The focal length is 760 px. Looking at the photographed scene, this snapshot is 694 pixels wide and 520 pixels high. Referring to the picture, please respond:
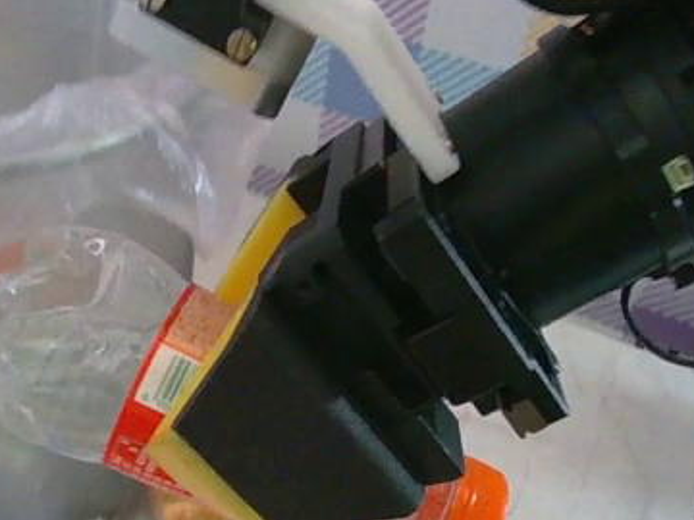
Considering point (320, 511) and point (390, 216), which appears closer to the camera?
point (390, 216)

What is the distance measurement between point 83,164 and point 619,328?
60.8 cm

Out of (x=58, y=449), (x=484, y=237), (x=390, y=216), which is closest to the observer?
(x=390, y=216)

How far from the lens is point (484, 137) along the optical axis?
0.166m

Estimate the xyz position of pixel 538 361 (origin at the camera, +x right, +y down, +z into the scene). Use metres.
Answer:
(0.042, 0.022, 0.167)

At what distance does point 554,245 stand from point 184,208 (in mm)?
179

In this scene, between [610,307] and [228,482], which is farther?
[610,307]

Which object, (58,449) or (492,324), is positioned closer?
(492,324)

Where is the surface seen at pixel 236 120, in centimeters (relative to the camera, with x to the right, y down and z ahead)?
(-4.5, -5.6, 31.2)

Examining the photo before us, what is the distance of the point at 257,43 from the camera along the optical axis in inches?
6.07

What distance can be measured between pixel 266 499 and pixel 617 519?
1.373 feet

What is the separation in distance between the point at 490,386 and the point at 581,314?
2.096 ft

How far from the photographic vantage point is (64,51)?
1.480 feet

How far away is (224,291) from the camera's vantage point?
0.745 ft

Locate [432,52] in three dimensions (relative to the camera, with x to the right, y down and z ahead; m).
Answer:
(0.077, -0.185, 0.708)

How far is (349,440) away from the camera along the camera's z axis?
6.17 inches

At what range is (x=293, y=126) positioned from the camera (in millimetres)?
809

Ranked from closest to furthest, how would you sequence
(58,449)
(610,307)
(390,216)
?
1. (390,216)
2. (58,449)
3. (610,307)

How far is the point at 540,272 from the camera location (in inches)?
6.55

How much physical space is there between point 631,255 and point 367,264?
58 millimetres

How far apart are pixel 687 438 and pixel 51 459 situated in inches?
18.39

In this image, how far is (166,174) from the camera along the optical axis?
291 mm

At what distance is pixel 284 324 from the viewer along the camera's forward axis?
15.1 centimetres
